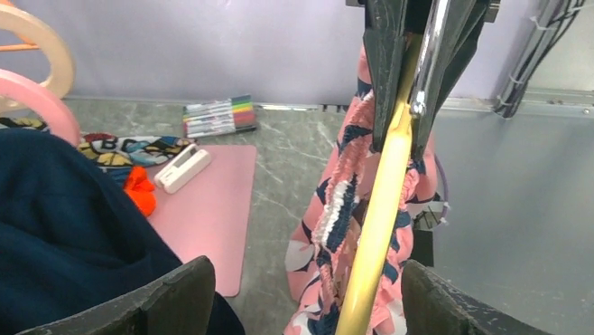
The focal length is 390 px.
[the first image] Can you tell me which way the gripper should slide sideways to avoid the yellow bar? left
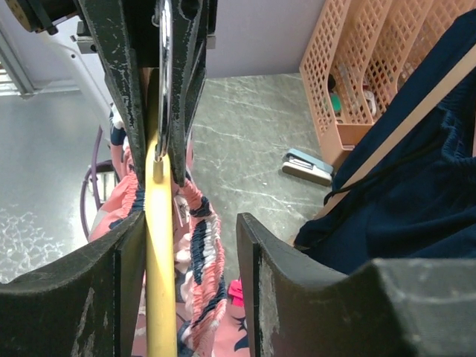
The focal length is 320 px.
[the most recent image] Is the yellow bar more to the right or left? left
